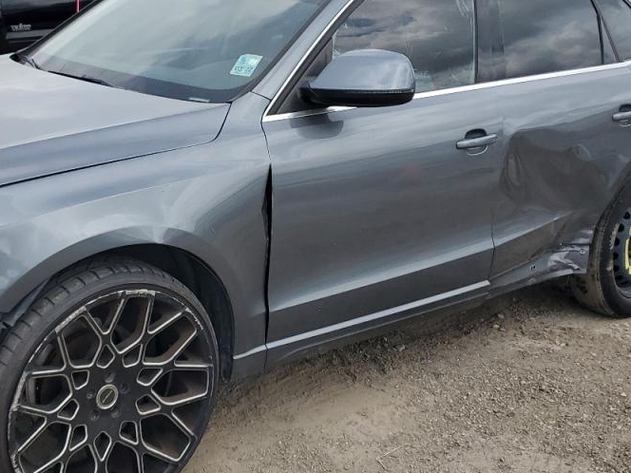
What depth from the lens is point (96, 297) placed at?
8.94ft

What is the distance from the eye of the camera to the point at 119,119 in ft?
9.91

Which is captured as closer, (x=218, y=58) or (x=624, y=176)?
(x=218, y=58)

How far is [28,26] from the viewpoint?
9935mm

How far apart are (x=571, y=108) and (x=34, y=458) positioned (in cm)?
259

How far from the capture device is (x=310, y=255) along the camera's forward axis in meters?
3.28

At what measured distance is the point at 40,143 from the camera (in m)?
2.81

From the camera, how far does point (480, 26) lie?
12.7 feet

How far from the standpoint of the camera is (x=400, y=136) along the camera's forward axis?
3.47 metres

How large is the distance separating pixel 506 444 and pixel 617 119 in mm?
1563

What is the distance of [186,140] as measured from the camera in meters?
3.00

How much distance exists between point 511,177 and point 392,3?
86 centimetres

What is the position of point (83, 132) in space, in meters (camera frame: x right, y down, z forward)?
(-0.71, -0.32, 2.89)

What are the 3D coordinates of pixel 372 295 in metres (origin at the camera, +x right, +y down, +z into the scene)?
(0.20, 0.21, 3.52)

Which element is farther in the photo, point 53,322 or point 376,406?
point 376,406

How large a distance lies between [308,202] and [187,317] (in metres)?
0.58

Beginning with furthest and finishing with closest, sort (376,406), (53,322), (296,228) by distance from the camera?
(376,406) → (296,228) → (53,322)

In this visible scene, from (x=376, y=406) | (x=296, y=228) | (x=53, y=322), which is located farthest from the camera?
(x=376, y=406)

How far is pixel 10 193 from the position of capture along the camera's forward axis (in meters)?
2.62

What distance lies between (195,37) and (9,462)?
1694 millimetres

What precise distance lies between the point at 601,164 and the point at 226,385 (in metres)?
2.03

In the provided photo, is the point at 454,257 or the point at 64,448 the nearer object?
the point at 64,448

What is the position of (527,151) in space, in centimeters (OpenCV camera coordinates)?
(85, -34, 394)
